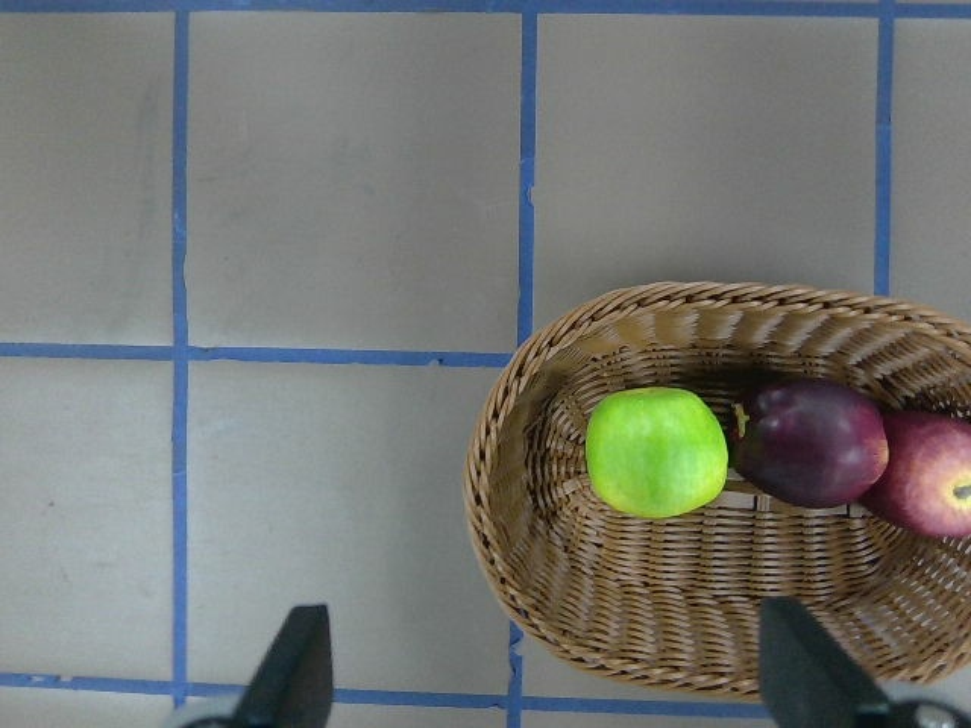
Placing cropped thumbnails of the dark maroon apple @ (807,439) and the lime green apple @ (656,439) side by side in their original left-to-right order, which would be at the right end, the dark maroon apple @ (807,439) or the lime green apple @ (656,439)?
Answer:
The dark maroon apple.
Suppose a robot must pull the dark maroon apple @ (807,439), not push it, so it ends up further off-centre in the image. Which side of the dark maroon apple @ (807,439) should the gripper hold, right or left?
Answer:
Right.
If the goal is to get the wicker basket @ (648,602) nearer the photo's vertical midline, should I tap its right or left side?
Answer:
Right.
